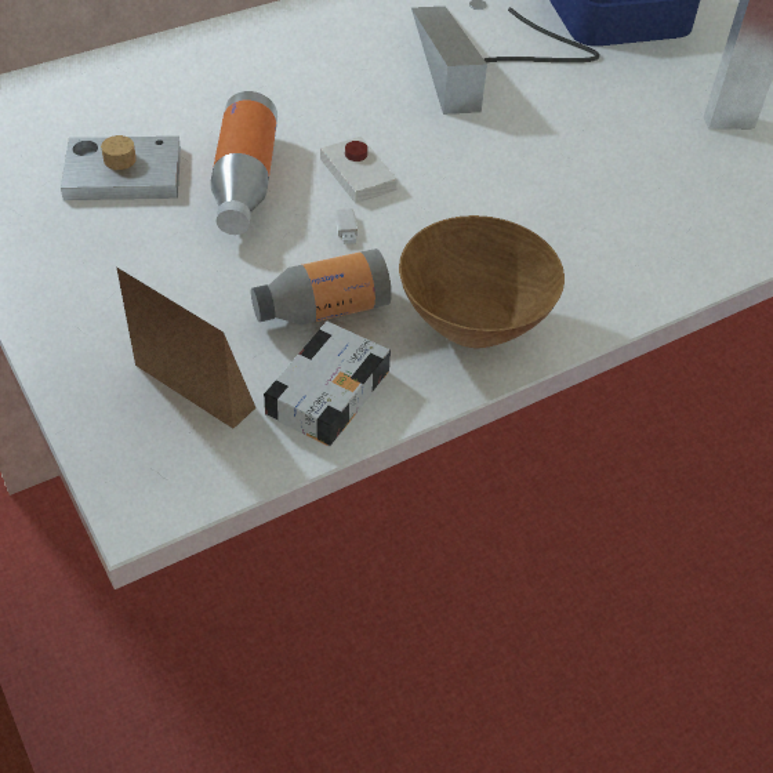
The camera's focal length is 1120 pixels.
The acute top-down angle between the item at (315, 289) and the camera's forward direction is 67°.
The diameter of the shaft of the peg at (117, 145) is 3 centimeters.
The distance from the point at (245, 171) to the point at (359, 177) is 12 centimeters.
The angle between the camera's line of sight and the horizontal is 50°.
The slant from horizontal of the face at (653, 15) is 90°.
